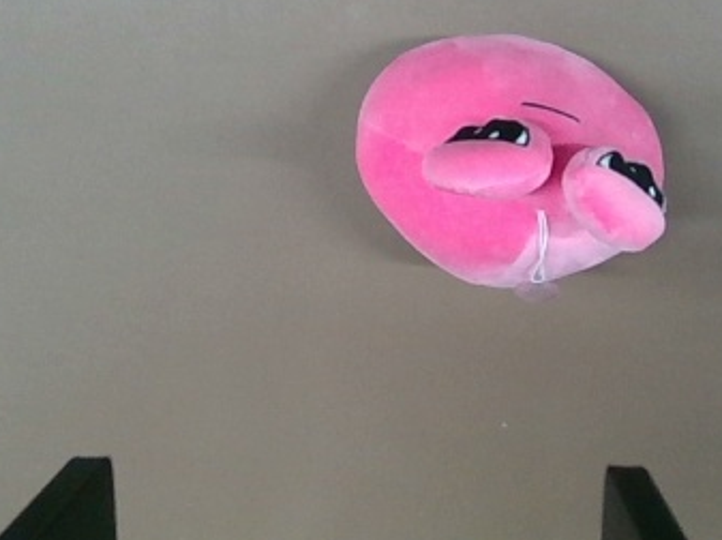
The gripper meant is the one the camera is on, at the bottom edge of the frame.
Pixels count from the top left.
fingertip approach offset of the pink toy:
244 millimeters
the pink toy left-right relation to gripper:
right
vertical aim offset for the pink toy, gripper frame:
up 66 millimeters
